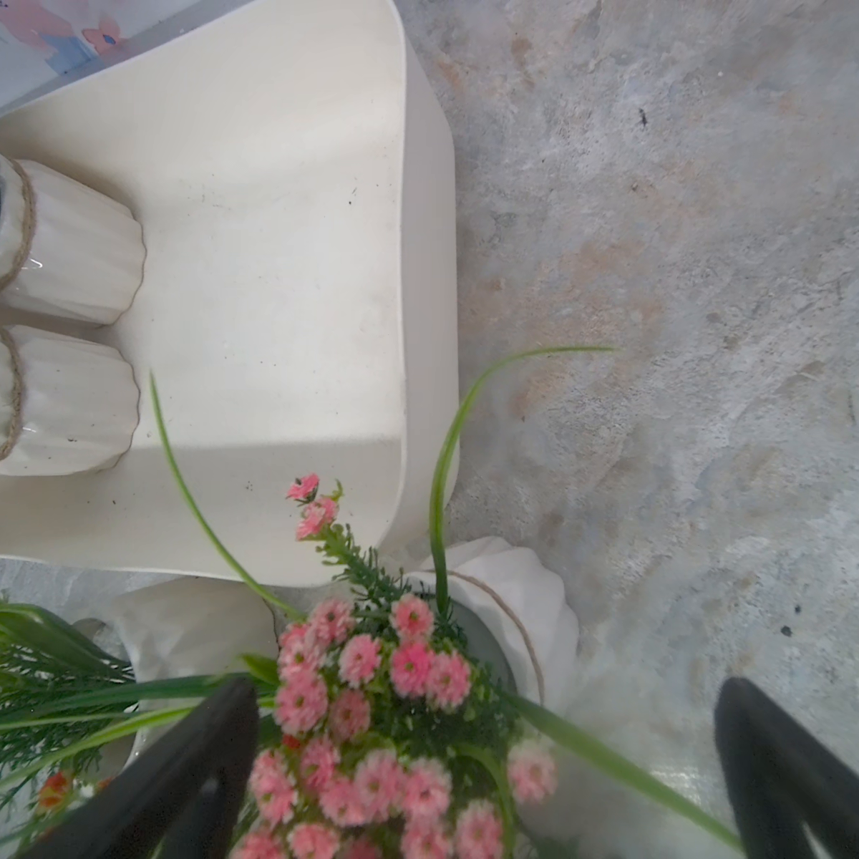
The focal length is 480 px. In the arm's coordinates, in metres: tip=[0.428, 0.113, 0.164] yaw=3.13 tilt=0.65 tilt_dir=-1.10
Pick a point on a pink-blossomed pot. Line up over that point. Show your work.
Pink-blossomed pot: at (520, 585)
Spot straight below the gripper: (600, 570)
Gap right in the image ≈ -0.025 m
Gap up in the image ≈ 0.002 m
Image right, in the arm's axes = (cos(yaw), sin(yaw)) = (cos(3.13), sin(3.13)) = (-1.000, 0.012)
Image up, in the arm's axes = (-sin(yaw), cos(yaw)) = (-0.012, -1.000)
Move = gap right × image right + gap up × image up = -0.025 × (-1.000, 0.012) + 0.002 × (-0.012, -1.000) = (0.025, -0.002) m
Goal = tip + move = (0.428, 0.113) + (0.025, -0.002) = (0.453, 0.111) m
Length of the move = √(0.025² + (-0.002)²) = 0.025 m
Lined up to begin with (within 0.02 m)? 0.025 ≥ 0.02, so no
